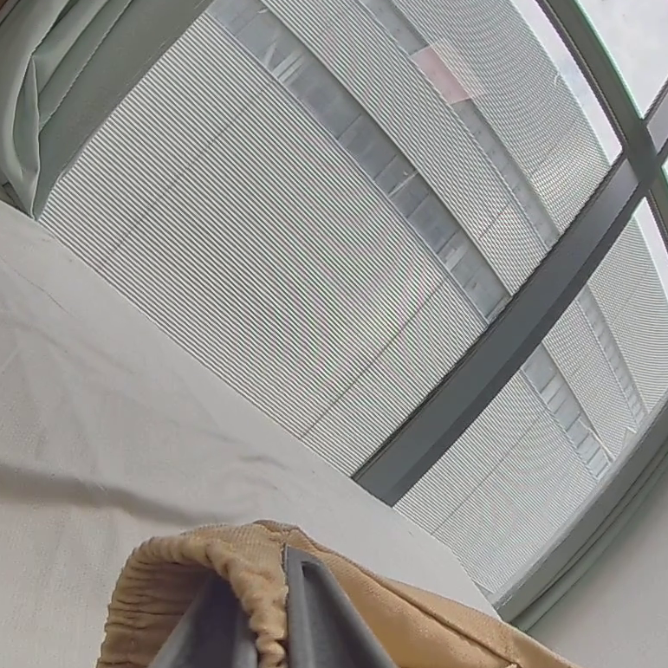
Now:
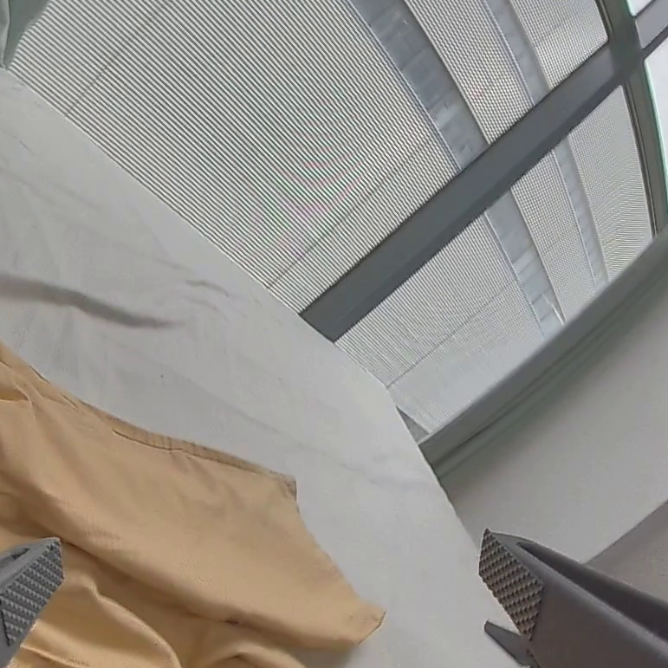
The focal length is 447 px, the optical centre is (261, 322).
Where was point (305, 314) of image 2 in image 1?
[357, 479]
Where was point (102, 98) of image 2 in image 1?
[130, 261]
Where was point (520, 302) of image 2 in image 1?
[565, 447]
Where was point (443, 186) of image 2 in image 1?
[476, 338]
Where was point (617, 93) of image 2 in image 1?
[642, 204]
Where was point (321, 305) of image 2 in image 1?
[369, 471]
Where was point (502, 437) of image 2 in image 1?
[572, 588]
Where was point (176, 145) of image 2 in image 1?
[207, 310]
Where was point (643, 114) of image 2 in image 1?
out of view
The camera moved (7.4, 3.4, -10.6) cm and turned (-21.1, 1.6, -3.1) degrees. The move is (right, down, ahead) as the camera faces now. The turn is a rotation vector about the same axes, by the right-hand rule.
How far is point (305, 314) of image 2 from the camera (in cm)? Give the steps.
In image 1: (357, 479)
Lens distortion: too large to triangulate
Estimated depth ≈ 159.9 cm
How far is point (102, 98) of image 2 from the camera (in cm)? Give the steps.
In image 1: (130, 261)
Lens distortion: too large to triangulate
Estimated depth ≈ 99.6 cm
